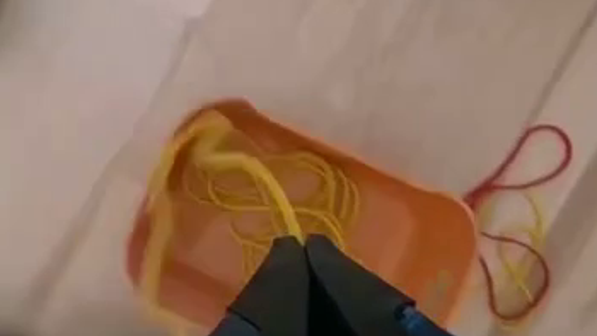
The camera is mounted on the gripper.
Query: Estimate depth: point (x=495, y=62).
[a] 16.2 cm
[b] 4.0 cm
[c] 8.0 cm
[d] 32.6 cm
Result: d
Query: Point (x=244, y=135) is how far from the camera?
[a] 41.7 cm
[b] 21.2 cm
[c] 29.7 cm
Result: c
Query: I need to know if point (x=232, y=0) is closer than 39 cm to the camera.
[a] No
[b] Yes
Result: b
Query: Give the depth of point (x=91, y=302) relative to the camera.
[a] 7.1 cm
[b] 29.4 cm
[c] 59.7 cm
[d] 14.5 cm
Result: b
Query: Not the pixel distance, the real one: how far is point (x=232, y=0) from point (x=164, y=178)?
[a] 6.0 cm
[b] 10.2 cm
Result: b
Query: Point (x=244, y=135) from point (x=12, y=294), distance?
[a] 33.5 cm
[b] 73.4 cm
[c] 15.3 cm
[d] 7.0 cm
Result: c
